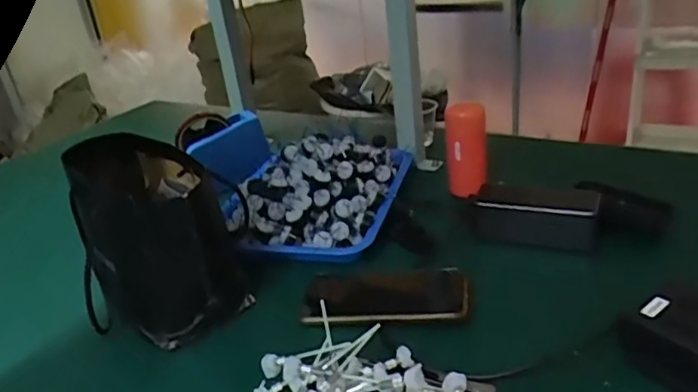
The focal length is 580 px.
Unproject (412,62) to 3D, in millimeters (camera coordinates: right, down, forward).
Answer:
(84, -177, 763)

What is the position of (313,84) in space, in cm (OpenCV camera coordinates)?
(-13.7, -42.5, 221.0)

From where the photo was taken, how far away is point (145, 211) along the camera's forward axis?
495mm

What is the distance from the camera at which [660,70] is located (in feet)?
6.117

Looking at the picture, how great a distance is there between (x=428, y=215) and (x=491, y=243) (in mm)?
80

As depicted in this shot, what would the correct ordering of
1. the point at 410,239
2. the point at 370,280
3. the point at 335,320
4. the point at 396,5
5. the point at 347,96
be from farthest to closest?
the point at 347,96
the point at 396,5
the point at 410,239
the point at 370,280
the point at 335,320

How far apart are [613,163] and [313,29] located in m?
1.768

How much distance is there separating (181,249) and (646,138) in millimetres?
2262

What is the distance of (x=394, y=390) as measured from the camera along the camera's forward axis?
0.442 metres

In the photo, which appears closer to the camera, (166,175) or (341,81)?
(166,175)

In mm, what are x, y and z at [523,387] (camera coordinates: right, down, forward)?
(139, 153, 460)

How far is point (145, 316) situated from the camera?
54.8 centimetres

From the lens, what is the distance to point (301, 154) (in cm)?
75.3

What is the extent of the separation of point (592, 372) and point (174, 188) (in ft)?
1.426

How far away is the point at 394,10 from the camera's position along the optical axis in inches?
29.78

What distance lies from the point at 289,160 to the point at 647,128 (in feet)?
6.726

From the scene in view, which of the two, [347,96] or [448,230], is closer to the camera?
[448,230]

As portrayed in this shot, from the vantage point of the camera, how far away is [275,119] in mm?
1133

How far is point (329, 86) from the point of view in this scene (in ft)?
7.079

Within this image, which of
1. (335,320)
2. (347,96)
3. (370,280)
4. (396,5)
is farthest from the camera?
(347,96)

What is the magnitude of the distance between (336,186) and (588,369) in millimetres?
360

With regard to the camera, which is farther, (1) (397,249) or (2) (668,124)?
(2) (668,124)

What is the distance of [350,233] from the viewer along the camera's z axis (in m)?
0.669
